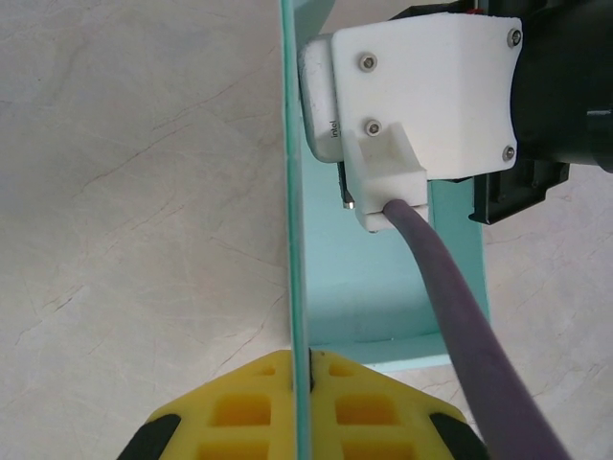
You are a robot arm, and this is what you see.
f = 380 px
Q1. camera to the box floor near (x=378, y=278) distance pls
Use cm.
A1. 22.7

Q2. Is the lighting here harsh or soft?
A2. The lighting is fairly soft and even, with no harsh shadows on the pale surface.

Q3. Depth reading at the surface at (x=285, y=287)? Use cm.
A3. 22.3

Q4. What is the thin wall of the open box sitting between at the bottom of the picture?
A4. The wall of the box is between the two ribbed gripper fingers.

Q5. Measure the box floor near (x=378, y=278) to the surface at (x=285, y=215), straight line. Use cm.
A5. 6.8

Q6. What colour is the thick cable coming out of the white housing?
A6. Dull purple

